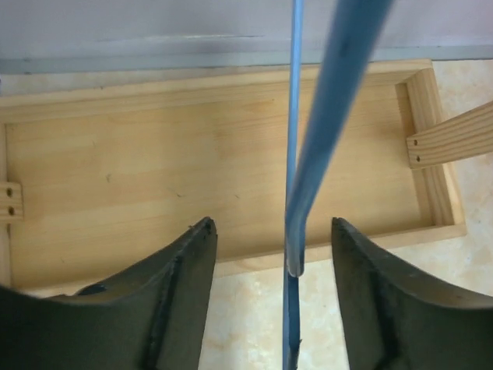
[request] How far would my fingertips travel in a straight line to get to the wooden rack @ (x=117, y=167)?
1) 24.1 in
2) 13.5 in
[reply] 2)
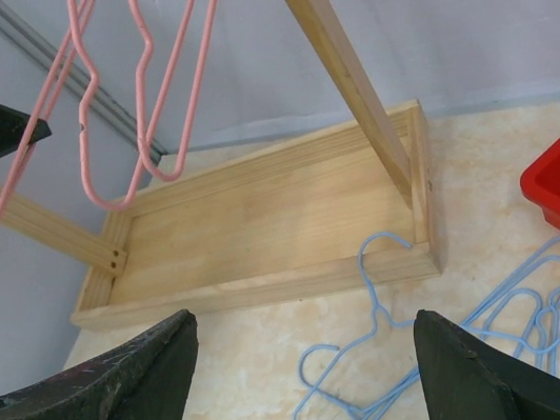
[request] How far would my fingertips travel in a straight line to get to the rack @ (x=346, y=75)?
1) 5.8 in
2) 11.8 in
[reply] 2)
